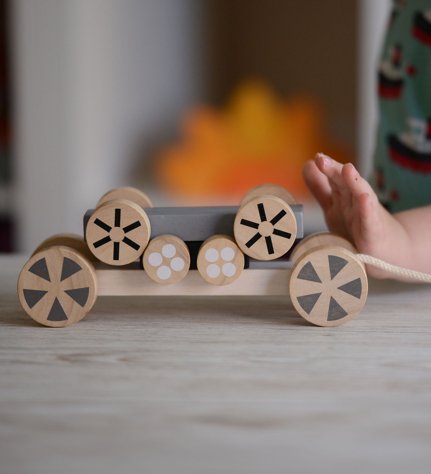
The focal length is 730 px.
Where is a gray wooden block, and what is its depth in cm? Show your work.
Location: (197, 221)
Edge pixels: (84, 221), (302, 219)
Size in pixels = sqrt((302 - 84)^2 + (221 - 219)^2) = 218 px
Real size: about 14.5 cm
Depth = focal length * real size / size in pixels = 730 * 14.5 / 218 = 48.6 cm
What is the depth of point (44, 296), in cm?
47.8
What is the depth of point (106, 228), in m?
0.473
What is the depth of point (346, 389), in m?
0.387
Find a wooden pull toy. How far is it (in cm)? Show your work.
Location: (194, 258)
Edge pixels: (23, 267), (373, 264)
Size in pixels = sqrt((373 - 23)^2 + (267 - 264)^2) = 350 px
Real size: about 22.9 cm
Depth = focal length * real size / size in pixels = 730 * 22.9 / 350 = 47.8 cm
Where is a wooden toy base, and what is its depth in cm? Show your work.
Location: (189, 283)
Edge pixels: (98, 282), (288, 285)
Size in pixels = sqrt((288 - 98)^2 + (285 - 282)^2) = 190 px
Real size: about 12.7 cm
Depth = focal length * real size / size in pixels = 730 * 12.7 / 190 = 48.8 cm
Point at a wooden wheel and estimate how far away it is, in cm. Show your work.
Location: (57, 286)
Edge pixels: (32, 317), (82, 255)
Size in pixels = sqrt((82 - 32)^2 + (317 - 255)^2) = 80 px
Real size: about 5.2 cm
Depth = focal length * real size / size in pixels = 730 * 5.2 / 80 = 47.5 cm
